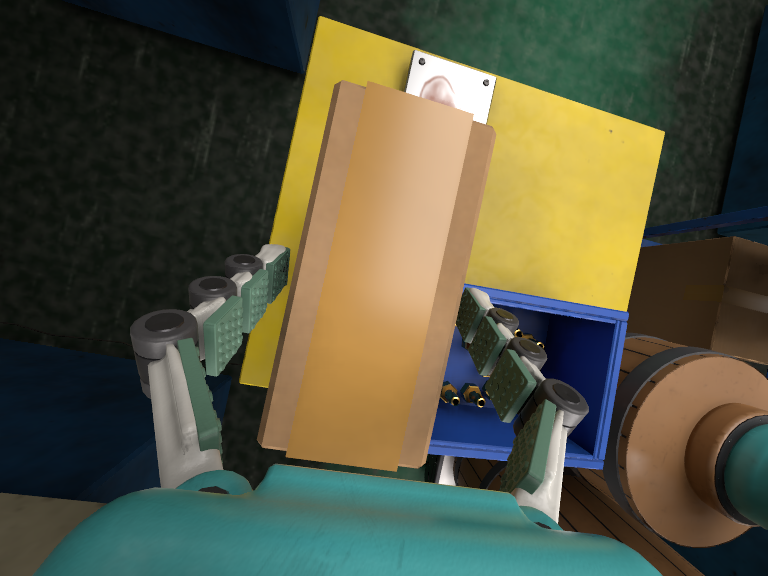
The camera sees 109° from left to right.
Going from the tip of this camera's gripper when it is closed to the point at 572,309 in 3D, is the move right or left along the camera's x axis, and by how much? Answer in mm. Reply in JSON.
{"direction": "right", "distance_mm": 177}

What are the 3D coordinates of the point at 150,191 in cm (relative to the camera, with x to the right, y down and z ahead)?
(-89.5, -37.0, 104.6)

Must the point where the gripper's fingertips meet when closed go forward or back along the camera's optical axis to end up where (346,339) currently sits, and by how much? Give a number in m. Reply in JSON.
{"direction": "back", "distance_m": 0.034}

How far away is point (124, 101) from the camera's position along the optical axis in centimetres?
102.8

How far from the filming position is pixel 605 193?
352 mm

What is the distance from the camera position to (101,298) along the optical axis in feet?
3.39

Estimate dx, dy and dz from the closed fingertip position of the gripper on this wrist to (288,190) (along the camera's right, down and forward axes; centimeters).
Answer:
(-10.2, -11.0, 15.4)

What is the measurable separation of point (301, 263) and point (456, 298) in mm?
69

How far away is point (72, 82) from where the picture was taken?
100.6 cm

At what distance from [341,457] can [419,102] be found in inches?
6.12

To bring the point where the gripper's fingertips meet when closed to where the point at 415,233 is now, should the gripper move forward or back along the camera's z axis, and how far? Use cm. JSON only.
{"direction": "back", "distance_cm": 3.1}

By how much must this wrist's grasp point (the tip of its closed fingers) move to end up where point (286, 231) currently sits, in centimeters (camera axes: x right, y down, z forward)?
(-10.5, -6.5, 15.4)

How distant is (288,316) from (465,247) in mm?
82

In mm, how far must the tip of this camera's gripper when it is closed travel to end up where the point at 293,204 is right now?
206

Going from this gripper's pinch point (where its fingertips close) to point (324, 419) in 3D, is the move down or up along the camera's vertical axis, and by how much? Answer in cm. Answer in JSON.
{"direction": "down", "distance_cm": 5.3}

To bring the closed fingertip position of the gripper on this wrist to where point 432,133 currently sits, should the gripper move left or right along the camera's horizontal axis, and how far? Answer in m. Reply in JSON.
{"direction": "right", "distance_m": 0.025}

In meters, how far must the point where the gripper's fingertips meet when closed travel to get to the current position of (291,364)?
0.06

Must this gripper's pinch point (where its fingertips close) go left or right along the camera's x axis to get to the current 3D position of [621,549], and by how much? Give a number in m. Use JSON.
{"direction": "right", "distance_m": 0.040}

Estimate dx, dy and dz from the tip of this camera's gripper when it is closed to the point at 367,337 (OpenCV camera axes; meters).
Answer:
(-0.003, 0.019, -0.033)

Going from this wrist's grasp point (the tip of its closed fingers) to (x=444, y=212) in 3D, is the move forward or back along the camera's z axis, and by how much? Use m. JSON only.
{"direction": "back", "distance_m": 0.030}
